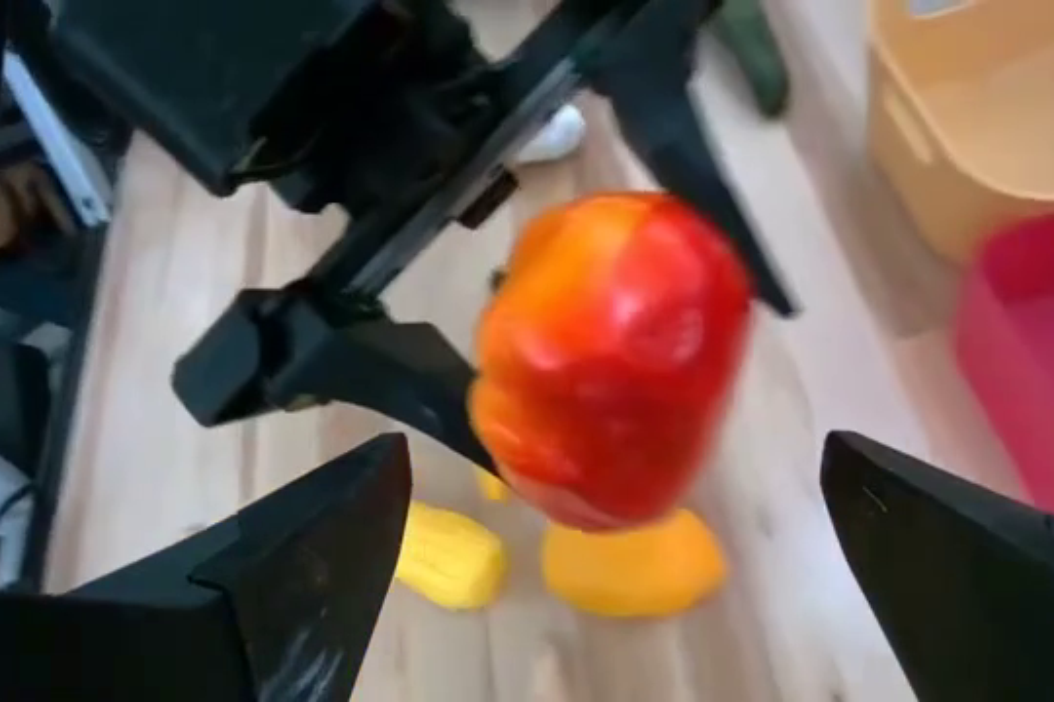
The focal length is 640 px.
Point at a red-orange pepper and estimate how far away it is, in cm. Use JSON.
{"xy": [613, 330], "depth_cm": 12.0}
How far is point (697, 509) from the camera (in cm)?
30.1
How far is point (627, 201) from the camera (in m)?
0.133
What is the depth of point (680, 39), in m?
0.138
